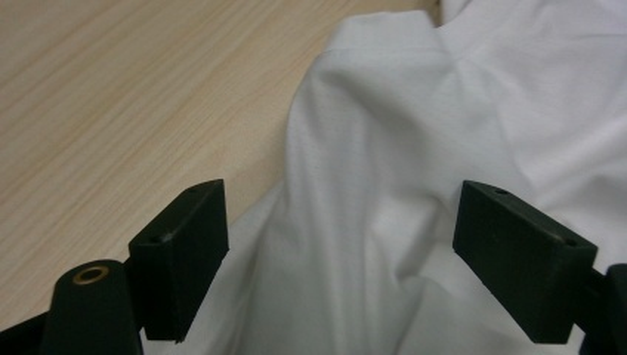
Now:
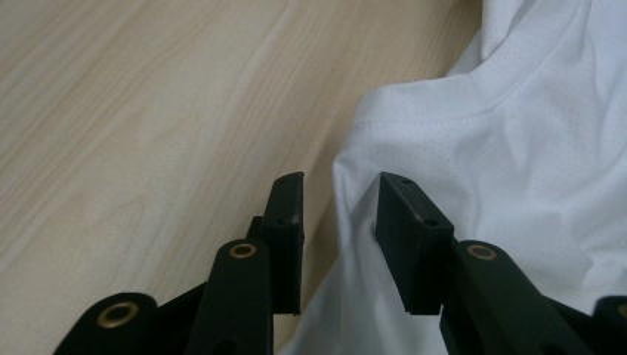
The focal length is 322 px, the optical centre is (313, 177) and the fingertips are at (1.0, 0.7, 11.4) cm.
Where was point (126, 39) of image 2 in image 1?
[218, 79]
